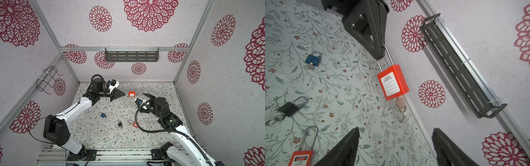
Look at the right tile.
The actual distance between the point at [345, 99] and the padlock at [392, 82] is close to 33 cm.
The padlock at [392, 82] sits 14 cm from the camera.
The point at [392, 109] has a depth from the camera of 54 cm.
